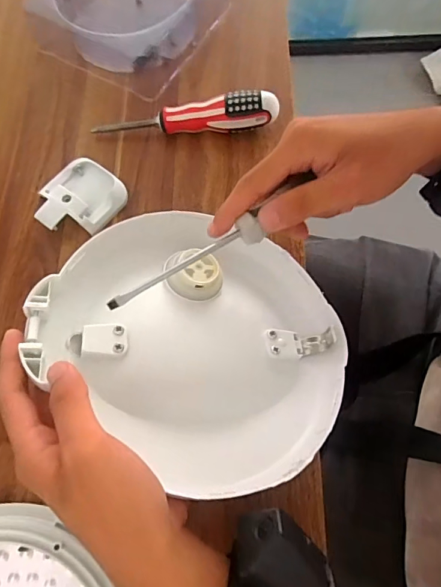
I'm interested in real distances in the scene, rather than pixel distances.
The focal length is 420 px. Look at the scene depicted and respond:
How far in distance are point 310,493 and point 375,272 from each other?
30.6cm

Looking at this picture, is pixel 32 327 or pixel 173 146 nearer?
pixel 32 327

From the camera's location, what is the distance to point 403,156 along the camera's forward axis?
0.262 meters

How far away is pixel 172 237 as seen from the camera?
1.106 ft

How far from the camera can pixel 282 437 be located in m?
0.289

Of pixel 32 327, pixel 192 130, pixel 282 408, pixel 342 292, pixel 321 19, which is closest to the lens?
pixel 32 327

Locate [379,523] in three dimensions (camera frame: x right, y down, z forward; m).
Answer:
(0.170, 0.246, 0.452)

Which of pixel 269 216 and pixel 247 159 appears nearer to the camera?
pixel 269 216

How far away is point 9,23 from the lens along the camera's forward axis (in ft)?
1.671

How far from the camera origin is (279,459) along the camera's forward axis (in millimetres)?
276

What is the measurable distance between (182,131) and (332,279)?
0.253 m

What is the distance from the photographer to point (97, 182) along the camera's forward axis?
405 millimetres

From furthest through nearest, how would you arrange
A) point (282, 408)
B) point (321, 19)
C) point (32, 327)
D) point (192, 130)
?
point (321, 19), point (192, 130), point (282, 408), point (32, 327)

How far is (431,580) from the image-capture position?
15.59 inches

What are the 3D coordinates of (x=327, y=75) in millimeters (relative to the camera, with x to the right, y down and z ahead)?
(371, -759, 1476)

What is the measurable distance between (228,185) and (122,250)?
0.473ft

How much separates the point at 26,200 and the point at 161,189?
13.8 centimetres

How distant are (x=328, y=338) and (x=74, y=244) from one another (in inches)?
9.79

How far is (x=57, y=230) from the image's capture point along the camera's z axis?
398 millimetres

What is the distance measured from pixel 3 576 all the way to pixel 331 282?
1.411ft

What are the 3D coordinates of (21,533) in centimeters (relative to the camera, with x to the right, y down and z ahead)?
(-13.6, 16.4, 28.9)

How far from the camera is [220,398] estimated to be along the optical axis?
302 millimetres

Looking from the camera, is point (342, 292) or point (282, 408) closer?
point (282, 408)
